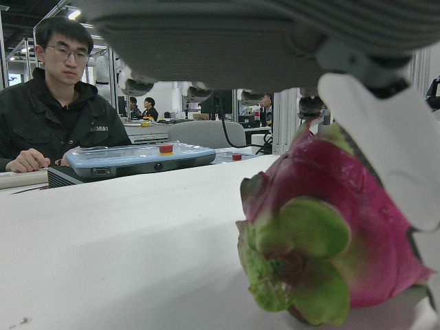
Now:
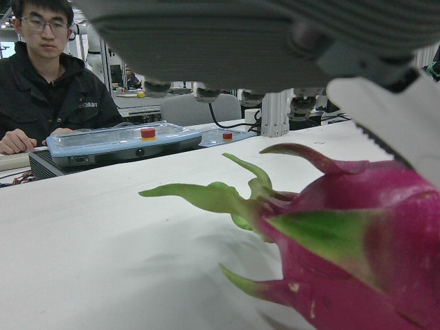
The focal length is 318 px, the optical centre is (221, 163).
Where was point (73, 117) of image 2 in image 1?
[84, 140]
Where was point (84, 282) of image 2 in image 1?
[133, 259]
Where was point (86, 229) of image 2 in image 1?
[123, 222]
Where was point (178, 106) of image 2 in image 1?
[185, 131]
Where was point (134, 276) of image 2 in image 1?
[179, 254]
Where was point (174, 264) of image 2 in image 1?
[214, 247]
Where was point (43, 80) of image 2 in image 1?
[58, 103]
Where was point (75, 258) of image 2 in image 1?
[120, 242]
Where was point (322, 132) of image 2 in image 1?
hidden
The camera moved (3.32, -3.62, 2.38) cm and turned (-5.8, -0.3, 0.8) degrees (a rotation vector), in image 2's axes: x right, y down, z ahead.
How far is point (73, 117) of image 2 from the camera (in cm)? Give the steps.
Match in image 1: (84, 140)
Lens distortion: small
With the camera's turn undone = (84, 140) rotated by (5.8, 0.3, -0.8) degrees = (84, 109)
Disparity in x = 84 - 73 = 11 px
Pixels from centre = 84 - 221 = -137 px
Depth = (focal length * move right - pixels from centre * move ahead) / disparity = (318 * 3.32 - (-137) * 2.38) / 11 = (1055.76 - (-326.06)) / 11 = 1381.82 / 11 = 125.6 cm
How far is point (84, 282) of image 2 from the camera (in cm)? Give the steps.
Match in image 1: (133, 259)
Lens distortion: small
With the camera's turn undone = (133, 259) rotated by (5.8, 0.3, -0.8) degrees = (138, 226)
Disparity in y = 226 - 282 = -56 px
Pixels from centre = 226 - 163 = 63 px
Depth = (focal length * move down - pixels from centre * move ahead) / disparity = (318 * (-3.62) - 63 * 2.38) / (-56) = (-1151.16 - 149.94) / (-56) = -1301.1 / (-56) = 23.2 cm
